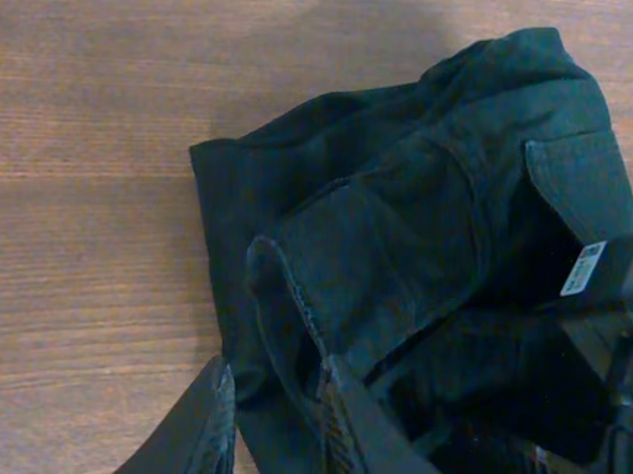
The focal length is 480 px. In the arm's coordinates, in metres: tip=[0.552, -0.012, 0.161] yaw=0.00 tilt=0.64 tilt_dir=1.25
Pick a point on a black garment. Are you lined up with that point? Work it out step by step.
Black garment: pixel (399, 205)
Going straight down, the gripper lands at: (210, 317)
Offset right in the picture ≈ 0.067 m
Offset up in the picture ≈ 0.050 m
Picture right, in the arm's axes = (cos(yaw), sin(yaw)) = (cos(0.00), sin(0.00)) = (1.000, 0.000)
Picture up, in the arm's axes = (-sin(yaw), cos(yaw)) = (0.000, 1.000)
Move = offset right * picture right + offset up * picture up = 0.067 * (1.000, 0.000) + 0.050 * (0.000, 1.000) = (0.067, 0.050) m
Target = tip + move = (0.552, -0.012) + (0.067, 0.050) = (0.619, 0.038) m
Distance to move = sqrt(0.067^2 + 0.050^2) = 0.084 m
Lined up (within 0.02 m)? 0.084 >= 0.02, so no
